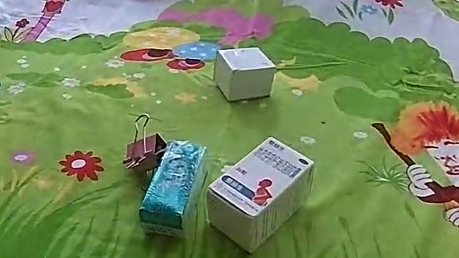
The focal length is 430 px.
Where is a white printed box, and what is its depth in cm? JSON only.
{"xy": [260, 191], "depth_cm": 27.3}
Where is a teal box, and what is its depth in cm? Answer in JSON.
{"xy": [175, 185], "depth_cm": 29.9}
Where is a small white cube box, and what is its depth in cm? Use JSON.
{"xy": [245, 74], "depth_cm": 38.0}
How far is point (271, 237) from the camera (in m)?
0.296
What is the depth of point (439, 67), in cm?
41.3
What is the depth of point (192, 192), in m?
0.304
